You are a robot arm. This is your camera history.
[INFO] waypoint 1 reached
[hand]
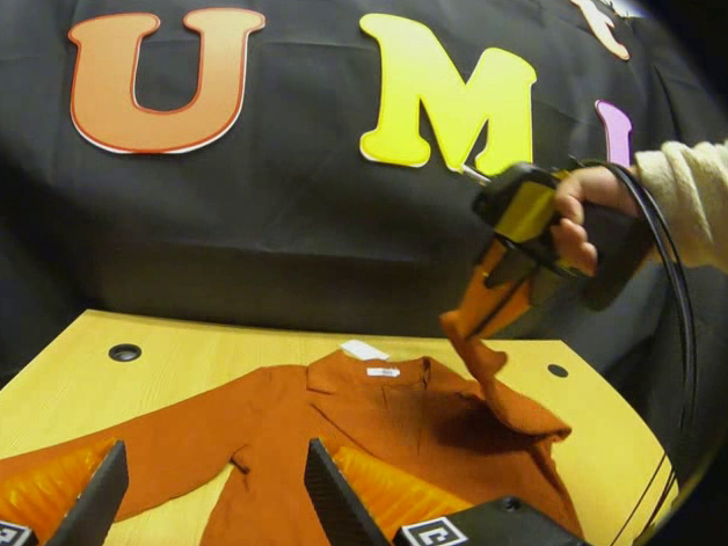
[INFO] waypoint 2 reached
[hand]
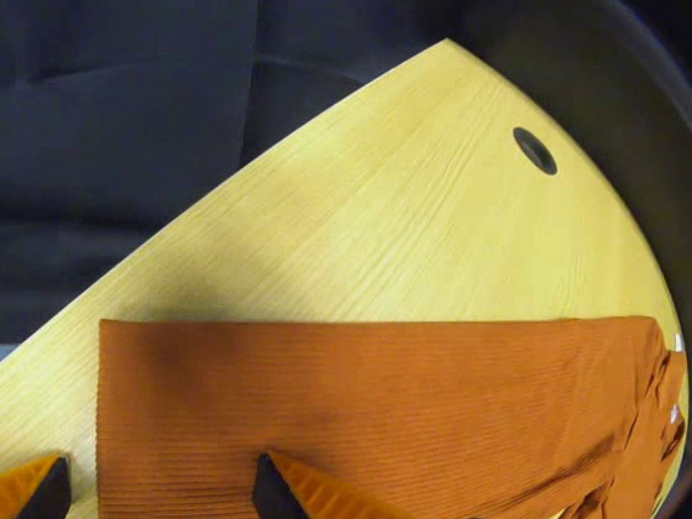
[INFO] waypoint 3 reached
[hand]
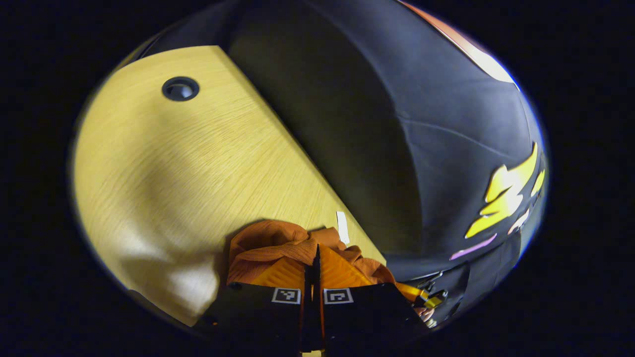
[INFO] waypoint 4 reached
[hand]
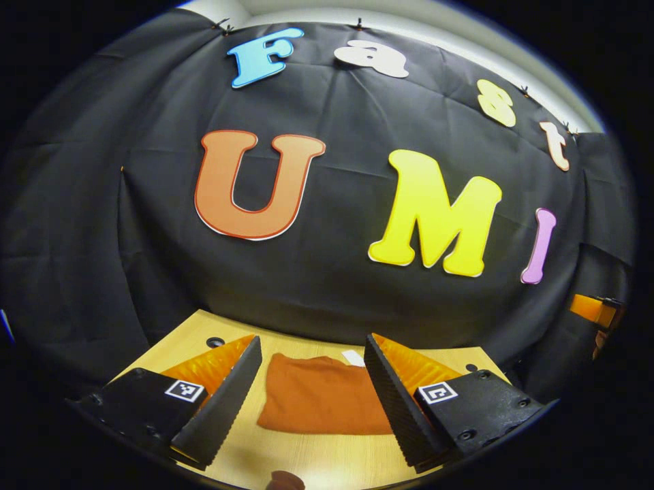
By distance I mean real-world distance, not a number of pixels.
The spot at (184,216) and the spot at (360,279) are 499 millimeters apart.
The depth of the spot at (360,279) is 516 millimeters.
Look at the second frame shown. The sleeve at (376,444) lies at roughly 159 millimeters from the camera.
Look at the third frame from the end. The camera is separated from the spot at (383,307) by 193 millimeters.
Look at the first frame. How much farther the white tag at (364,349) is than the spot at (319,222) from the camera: 87 millimeters.
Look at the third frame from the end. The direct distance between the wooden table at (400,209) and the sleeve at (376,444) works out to 141 millimeters.
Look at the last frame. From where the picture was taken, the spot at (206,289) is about 562 millimeters away.
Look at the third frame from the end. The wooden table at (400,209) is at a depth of 229 millimeters.
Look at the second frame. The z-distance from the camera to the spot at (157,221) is 647 millimeters.
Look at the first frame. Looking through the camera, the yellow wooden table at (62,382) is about 362 millimeters away.
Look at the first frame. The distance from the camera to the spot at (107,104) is 416 millimeters.
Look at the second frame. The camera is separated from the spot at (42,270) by 597 millimeters.
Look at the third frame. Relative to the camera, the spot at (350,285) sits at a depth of 75 millimeters.
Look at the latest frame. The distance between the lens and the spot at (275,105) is 435 millimeters.
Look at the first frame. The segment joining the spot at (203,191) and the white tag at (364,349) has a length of 405 millimeters.
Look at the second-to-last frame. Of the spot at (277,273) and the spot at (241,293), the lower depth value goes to the spot at (241,293).
